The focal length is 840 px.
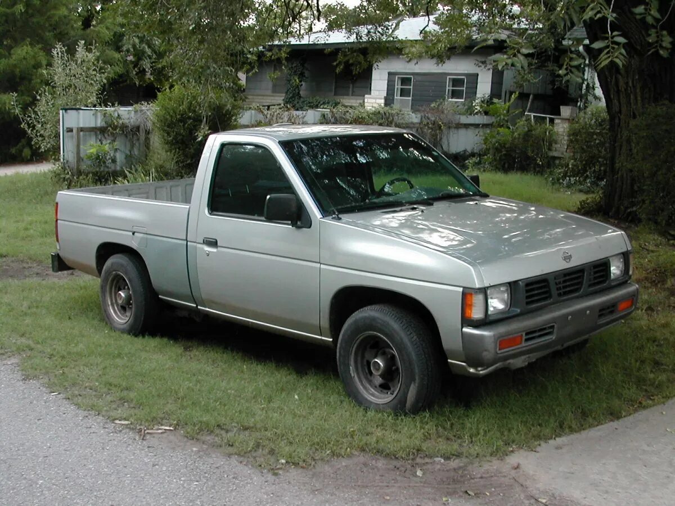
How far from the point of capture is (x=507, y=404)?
5.57 metres

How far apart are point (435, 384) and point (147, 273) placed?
3205mm

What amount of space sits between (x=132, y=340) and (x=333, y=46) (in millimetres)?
19170

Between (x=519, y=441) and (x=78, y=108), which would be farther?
(x=78, y=108)

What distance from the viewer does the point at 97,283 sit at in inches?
373

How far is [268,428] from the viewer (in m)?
5.25

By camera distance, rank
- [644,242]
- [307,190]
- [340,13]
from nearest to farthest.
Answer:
1. [307,190]
2. [644,242]
3. [340,13]

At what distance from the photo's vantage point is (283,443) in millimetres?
5023

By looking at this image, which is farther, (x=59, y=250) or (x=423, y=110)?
(x=423, y=110)

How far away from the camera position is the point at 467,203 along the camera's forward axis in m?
6.41

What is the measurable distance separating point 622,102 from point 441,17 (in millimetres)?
4163

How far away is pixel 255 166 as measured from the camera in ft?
21.2

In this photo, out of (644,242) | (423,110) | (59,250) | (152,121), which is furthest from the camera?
(423,110)

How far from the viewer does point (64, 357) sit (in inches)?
266

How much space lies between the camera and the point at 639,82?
10430mm

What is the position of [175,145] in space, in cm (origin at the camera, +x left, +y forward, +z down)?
(294, 1520, -196)

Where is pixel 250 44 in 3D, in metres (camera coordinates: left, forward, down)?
(1.11, 10.59, -2.64)

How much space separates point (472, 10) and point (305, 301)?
8326 mm

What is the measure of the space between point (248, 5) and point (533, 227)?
4934 mm

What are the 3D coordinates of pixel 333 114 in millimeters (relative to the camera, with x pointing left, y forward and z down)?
(98, 19469, -3229)

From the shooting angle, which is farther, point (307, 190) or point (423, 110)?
point (423, 110)

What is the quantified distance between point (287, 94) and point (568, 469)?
26.6 meters

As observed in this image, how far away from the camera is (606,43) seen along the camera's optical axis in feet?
21.8
